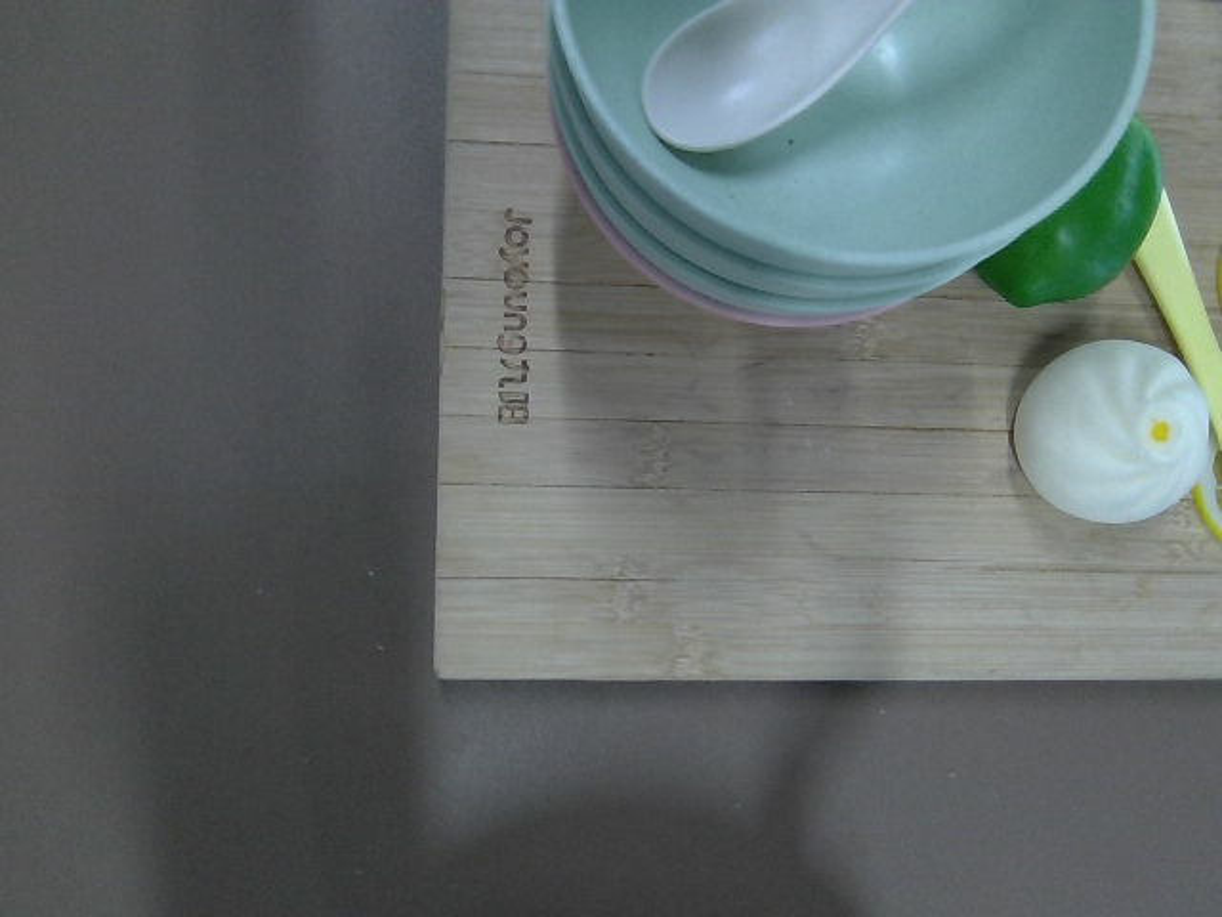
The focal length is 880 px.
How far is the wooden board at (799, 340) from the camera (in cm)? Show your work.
Physical size ≈ 24.9 cm
Endpoints: (442, 340), (1167, 340)
Size in pixels = 1167 − 442 = 725 px
Distance = focal length × physical size / size in pixels = 880 × 24.9 / 725 = 30.2 cm
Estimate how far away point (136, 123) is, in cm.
29.5
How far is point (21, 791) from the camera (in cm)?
29.2
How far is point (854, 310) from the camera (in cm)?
22.5
